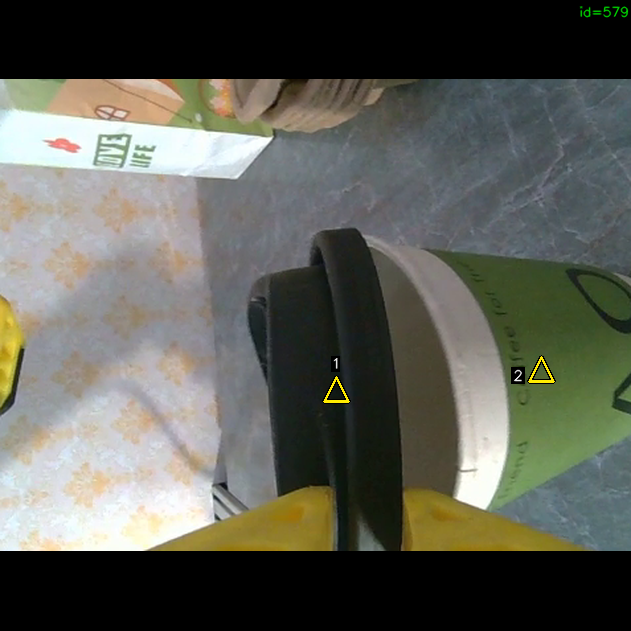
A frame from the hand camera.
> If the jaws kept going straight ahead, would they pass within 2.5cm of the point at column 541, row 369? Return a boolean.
False
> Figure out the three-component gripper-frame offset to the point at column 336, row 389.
Left by 0.6cm, then up by 1.8cm, then forward by 1.3cm
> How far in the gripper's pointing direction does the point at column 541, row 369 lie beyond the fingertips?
~3.7cm
